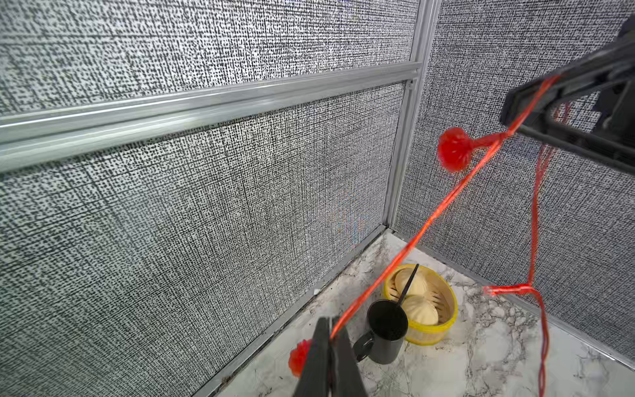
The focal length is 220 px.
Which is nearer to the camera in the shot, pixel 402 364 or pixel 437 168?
pixel 402 364

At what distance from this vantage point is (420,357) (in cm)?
46.4

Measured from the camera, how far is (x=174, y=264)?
32.6 centimetres

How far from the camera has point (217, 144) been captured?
1.005 feet

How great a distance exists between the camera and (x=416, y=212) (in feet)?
2.468

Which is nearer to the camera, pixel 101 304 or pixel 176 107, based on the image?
pixel 176 107

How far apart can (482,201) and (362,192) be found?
31.7 cm

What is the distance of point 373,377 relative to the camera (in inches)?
17.15

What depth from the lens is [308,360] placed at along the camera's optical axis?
6.8 centimetres

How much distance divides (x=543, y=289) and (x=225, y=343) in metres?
0.787

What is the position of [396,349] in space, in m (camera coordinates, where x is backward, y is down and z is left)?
(-0.429, 0.266, -0.139)

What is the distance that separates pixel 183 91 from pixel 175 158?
7.8cm

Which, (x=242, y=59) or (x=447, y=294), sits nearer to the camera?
(x=242, y=59)

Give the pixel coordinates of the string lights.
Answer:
(429, 220)

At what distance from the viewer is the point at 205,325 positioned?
408 mm

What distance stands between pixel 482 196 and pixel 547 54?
0.302 metres

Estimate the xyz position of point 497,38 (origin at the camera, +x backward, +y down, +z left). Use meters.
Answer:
(-0.458, -0.318, -0.358)

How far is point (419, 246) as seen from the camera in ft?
2.597
